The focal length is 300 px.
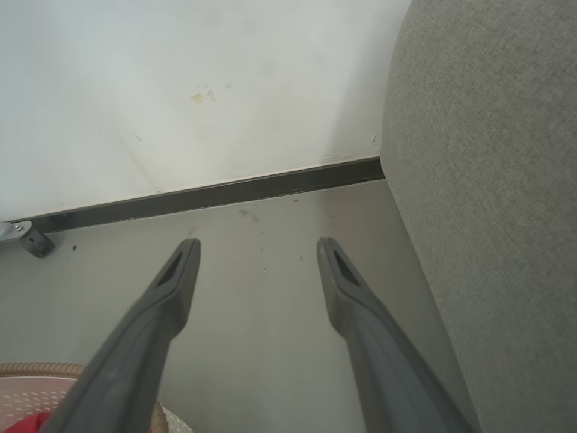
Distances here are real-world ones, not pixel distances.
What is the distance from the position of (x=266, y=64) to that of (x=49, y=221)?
56.9cm

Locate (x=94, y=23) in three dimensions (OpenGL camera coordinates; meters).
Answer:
(-0.235, 0.234, -0.352)

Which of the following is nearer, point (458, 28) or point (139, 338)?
point (139, 338)

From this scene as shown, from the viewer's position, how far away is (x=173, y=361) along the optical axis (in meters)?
0.383

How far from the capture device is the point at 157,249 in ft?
1.733

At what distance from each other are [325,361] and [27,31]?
0.555 metres

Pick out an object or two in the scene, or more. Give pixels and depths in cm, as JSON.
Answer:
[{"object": "dark baseboard", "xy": [221, 192], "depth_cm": 54.9}, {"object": "seat", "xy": [534, 181], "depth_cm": 14.2}, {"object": "white wall", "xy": [124, 91], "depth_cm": 41.4}, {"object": "caster", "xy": [34, 241], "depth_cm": 55.7}]

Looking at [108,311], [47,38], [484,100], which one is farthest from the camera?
[108,311]

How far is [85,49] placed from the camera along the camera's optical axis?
372 mm

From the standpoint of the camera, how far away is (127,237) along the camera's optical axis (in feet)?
1.853

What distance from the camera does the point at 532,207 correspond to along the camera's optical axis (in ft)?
0.465

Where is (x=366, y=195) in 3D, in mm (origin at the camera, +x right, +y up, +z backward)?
(131, 34, -510)

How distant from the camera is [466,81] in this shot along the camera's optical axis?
192 mm

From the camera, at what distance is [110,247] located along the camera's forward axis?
0.558 m

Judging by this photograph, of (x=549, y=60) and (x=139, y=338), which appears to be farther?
(x=549, y=60)

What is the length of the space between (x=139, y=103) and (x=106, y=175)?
174 millimetres

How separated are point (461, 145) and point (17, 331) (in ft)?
2.258

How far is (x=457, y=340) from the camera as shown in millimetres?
217
